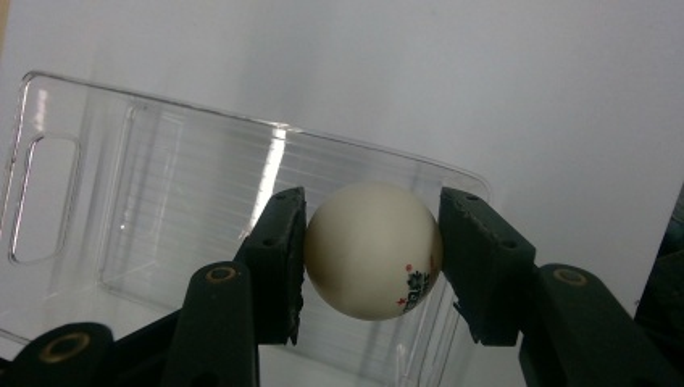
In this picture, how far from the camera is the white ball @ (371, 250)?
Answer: The camera's distance to the white ball @ (371, 250) comes out to 3.0in.
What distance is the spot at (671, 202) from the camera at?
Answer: The distance from the camera to the spot at (671, 202) is 8.5in.
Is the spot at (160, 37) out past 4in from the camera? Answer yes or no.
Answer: Yes
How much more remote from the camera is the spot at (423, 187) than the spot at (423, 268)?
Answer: Along the optical axis, the spot at (423, 187) is offset behind the spot at (423, 268) by 6.3in.
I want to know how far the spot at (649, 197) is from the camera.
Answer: Looking through the camera, the spot at (649, 197) is about 8.5in away.
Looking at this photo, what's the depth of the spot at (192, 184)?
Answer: The depth at the spot at (192, 184) is 10.6in.
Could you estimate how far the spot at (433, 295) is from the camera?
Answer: From the lens, the spot at (433, 295) is about 9.6in away.
